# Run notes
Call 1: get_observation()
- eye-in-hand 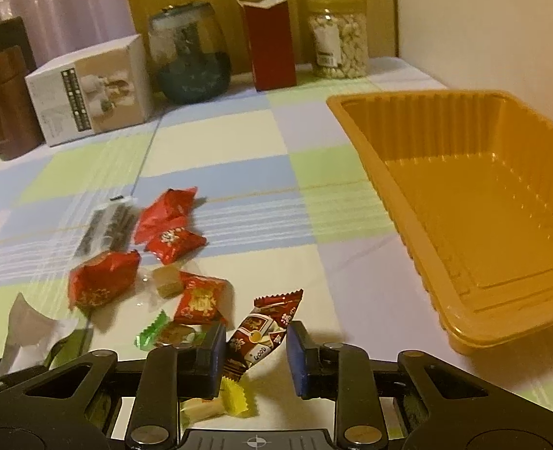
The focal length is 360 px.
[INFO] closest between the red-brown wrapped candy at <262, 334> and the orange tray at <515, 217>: The red-brown wrapped candy.
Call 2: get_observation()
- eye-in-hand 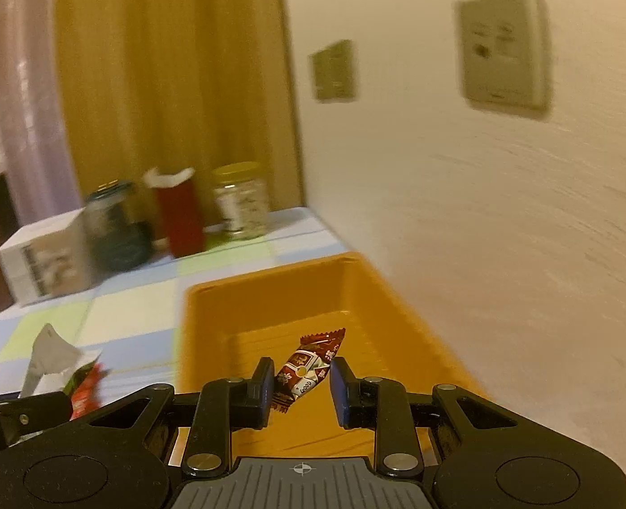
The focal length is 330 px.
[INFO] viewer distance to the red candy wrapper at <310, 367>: 13.6 cm.
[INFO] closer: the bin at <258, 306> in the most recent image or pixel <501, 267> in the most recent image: Pixel <501, 267> in the most recent image.
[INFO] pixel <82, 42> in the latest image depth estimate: 47.8 cm.
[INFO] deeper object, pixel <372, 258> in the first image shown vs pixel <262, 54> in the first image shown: Pixel <262, 54> in the first image shown.
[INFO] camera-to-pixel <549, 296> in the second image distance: 19.8 cm.
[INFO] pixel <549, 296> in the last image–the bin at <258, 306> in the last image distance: 30.2 cm.
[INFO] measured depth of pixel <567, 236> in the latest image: 17.5 cm.
